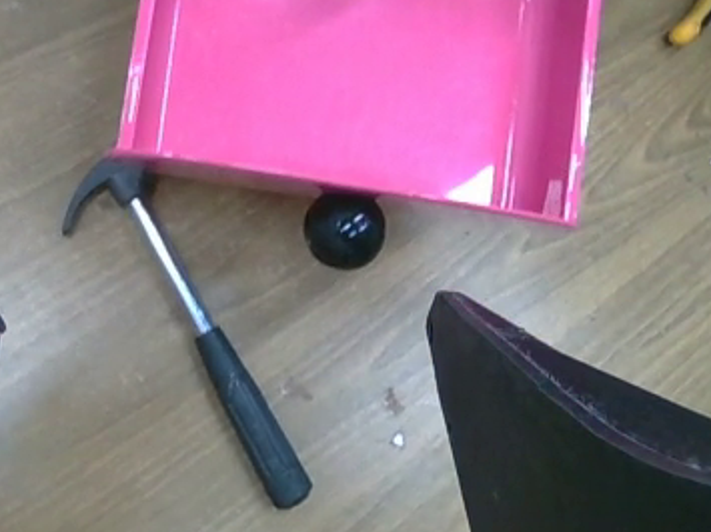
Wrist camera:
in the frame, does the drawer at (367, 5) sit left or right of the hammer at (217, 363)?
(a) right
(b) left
a

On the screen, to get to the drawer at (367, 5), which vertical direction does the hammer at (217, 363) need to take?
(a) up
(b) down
a

